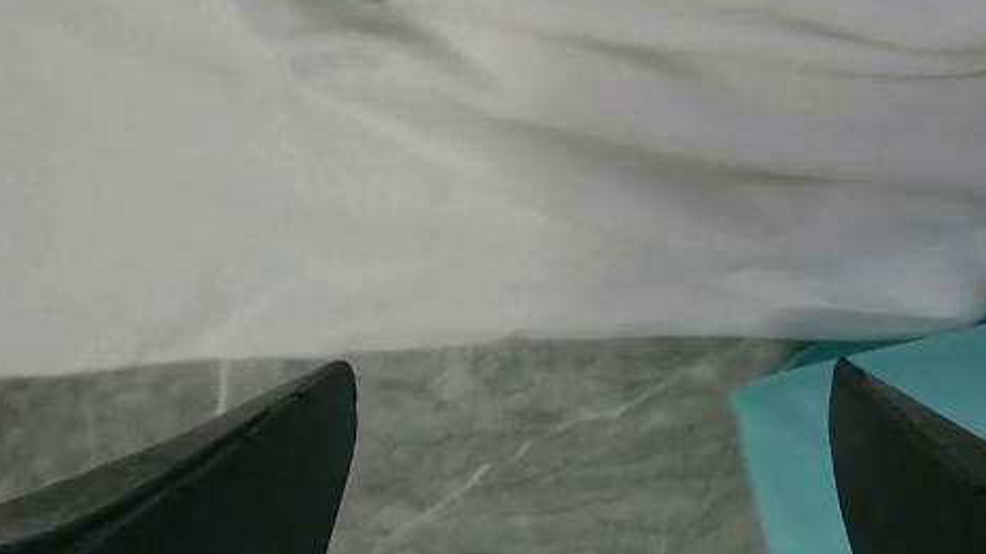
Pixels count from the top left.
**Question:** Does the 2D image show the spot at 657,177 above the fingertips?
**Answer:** Yes.

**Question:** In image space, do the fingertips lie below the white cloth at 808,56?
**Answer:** Yes.

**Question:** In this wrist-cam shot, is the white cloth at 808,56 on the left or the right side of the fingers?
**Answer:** Right.

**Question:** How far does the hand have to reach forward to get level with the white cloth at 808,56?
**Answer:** Around 8.5 cm.

